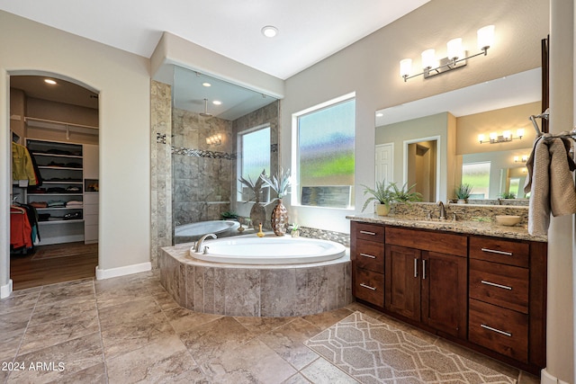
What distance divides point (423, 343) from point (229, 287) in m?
1.59

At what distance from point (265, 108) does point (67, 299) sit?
11.5 ft

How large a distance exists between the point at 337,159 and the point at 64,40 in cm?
354

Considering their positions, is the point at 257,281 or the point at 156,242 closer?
the point at 257,281

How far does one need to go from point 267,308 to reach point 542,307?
184 cm

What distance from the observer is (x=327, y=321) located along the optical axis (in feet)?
6.84

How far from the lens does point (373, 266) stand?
2.22 metres

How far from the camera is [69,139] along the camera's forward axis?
5.00 meters

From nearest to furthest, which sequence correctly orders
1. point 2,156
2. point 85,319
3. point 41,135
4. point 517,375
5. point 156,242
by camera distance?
point 517,375
point 85,319
point 2,156
point 156,242
point 41,135

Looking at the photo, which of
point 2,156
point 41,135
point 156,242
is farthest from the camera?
point 41,135

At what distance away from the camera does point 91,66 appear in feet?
9.71

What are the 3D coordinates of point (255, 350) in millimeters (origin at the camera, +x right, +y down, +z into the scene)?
(-230, 1109, 1696)

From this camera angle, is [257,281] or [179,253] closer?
[257,281]

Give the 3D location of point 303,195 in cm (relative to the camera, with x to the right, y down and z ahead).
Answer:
(24, 6, 376)

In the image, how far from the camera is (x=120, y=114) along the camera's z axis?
123 inches

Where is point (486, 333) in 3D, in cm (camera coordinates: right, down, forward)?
(131, 94, 160)

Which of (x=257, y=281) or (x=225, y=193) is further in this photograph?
(x=225, y=193)

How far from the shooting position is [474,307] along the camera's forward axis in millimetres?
1652

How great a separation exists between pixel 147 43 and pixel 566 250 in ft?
14.1

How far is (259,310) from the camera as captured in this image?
214 cm

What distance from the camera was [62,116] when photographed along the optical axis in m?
4.91

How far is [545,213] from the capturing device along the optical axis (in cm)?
116

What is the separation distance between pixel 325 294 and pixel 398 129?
73.0 inches
